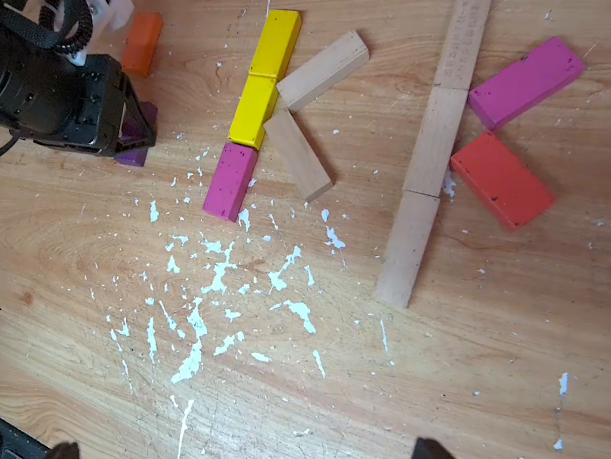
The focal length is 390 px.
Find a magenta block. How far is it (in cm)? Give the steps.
Pixel: (231, 182)
Opposite edges: (219, 217), (243, 145)
Size in pixels = √((243 - 219)² + (217 - 145)²) = 76 px
Physical size ≈ 6.3 cm
Distance = focal length × physical size / size in pixels = 390 × 6.3 / 76 = 32.3 cm
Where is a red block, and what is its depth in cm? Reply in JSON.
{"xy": [502, 179], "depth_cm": 25.7}
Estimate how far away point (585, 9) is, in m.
0.271
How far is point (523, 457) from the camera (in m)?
0.237
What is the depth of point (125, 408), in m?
0.350
